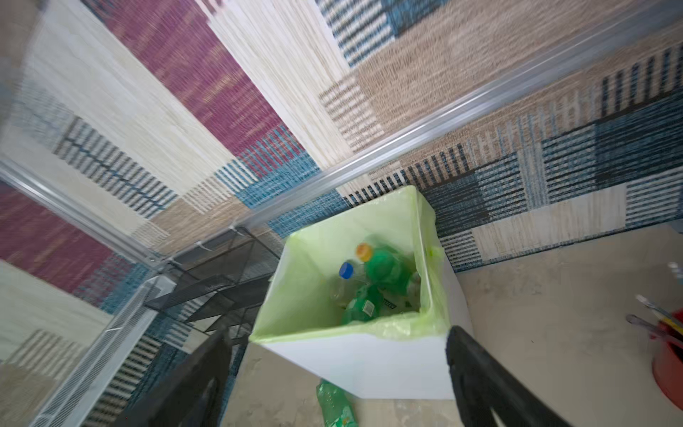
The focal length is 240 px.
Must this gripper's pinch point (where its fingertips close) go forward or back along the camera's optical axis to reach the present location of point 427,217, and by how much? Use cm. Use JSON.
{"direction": "forward", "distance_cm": 26.6}

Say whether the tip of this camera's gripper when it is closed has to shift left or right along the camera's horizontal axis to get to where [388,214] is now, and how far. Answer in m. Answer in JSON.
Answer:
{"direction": "right", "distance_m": 0.091}

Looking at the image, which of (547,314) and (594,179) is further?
(547,314)

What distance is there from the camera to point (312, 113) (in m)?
0.401

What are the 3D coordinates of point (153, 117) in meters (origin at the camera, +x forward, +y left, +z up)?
(0.431, 0.330, 0.157)

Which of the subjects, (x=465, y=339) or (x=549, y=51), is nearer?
(x=465, y=339)

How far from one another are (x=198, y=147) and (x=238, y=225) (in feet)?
0.575

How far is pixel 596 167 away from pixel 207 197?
0.751 metres

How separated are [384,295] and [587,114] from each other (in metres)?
0.429

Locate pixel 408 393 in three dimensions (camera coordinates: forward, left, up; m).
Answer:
(0.414, -0.122, -0.295)

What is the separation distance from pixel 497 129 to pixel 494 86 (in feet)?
0.296

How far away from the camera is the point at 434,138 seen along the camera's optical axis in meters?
0.377

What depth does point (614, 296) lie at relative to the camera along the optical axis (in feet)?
1.358

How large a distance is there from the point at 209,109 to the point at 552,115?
0.551 m

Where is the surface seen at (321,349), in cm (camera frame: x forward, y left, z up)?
(32.3, 2.2, -17.4)

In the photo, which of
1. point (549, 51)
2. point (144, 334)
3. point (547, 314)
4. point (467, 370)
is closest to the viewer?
point (467, 370)

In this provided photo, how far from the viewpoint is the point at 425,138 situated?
14.94 inches

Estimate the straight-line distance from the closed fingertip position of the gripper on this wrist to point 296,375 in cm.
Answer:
68.5

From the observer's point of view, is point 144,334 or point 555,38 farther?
point 144,334

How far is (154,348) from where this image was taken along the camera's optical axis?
691mm

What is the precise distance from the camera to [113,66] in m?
0.379

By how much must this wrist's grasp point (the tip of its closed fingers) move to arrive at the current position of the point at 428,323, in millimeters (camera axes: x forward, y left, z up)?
(142, -91, -53)

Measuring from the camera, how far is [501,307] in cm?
49.6

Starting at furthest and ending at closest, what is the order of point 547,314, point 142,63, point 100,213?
point 100,213
point 547,314
point 142,63

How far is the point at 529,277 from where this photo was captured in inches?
19.87

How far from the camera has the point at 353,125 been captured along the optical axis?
0.410 m

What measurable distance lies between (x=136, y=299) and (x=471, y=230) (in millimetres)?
868
